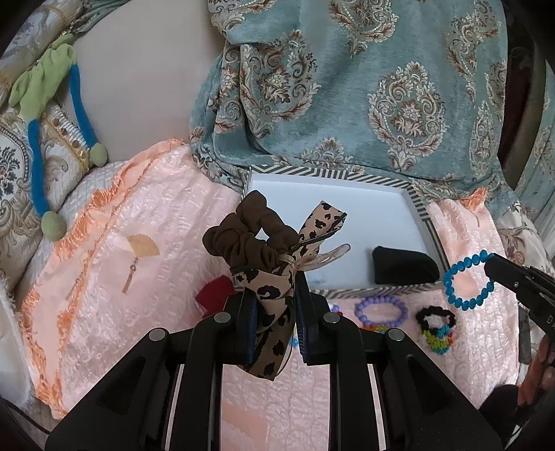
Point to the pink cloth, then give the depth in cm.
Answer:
(139,295), 23.7 cm

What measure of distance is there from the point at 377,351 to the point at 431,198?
0.450 meters

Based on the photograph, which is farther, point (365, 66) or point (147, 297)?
point (365, 66)

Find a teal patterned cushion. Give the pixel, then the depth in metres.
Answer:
[364,87], 0.338 metres

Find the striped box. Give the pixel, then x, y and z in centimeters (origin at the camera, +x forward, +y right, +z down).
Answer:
(333, 173), at (37.3, 10.7, -9.7)

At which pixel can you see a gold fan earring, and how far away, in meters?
(144, 246), 0.289 meters

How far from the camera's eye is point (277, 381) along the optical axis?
0.603 feet

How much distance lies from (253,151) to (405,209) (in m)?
0.339

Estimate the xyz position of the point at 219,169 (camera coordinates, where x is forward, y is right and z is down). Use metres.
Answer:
(0.396, -0.107, -0.111)

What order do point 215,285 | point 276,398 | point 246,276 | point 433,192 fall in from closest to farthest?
1. point 246,276
2. point 276,398
3. point 215,285
4. point 433,192

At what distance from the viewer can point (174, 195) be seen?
35.5 cm

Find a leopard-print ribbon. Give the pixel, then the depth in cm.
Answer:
[273,292], 9.6 cm

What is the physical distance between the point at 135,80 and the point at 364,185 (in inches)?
23.57

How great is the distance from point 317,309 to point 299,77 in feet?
1.361

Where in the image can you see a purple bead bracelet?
(382, 309)

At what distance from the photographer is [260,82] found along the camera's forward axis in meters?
0.332

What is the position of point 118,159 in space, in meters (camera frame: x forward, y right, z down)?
(0.511, -0.488, -0.212)

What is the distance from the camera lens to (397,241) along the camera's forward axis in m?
0.320

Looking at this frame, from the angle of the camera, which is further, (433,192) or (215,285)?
(433,192)

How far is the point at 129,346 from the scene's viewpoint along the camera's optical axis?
0.578 ft

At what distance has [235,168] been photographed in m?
0.392

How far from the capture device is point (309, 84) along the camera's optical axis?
1.073 feet

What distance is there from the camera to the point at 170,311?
0.681 feet
